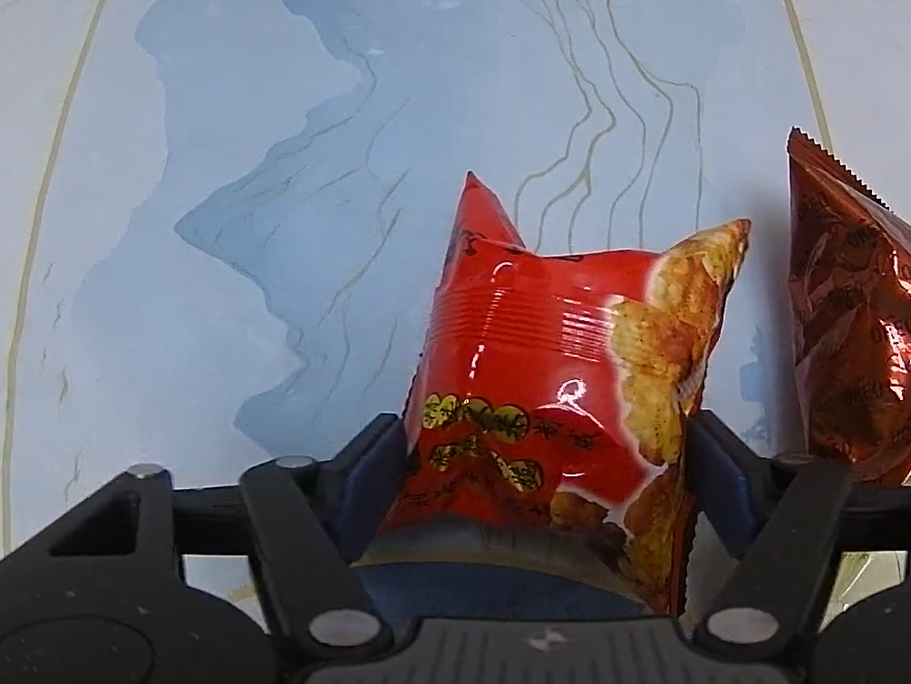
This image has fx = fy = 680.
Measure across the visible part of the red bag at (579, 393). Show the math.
True size ~ 5.8 cm
Endpoints: (419, 364), (688, 413)
Size in the image = sqrt((688 - 419)**2 + (413 - 364)**2) = 273 px
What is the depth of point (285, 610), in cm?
6.3
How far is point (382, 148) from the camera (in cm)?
21.7
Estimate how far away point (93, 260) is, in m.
0.194
